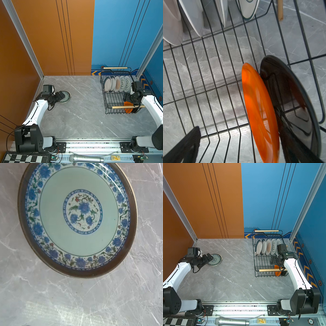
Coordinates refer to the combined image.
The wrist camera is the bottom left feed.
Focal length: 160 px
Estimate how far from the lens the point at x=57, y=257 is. 19.1 cm
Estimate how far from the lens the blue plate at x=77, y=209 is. 20.9 cm
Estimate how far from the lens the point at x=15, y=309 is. 20.7 cm
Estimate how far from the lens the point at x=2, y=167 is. 20.1 cm
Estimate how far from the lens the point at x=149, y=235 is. 26.3 cm
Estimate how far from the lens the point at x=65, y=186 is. 20.4 cm
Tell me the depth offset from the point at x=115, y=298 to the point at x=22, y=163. -3.8 cm
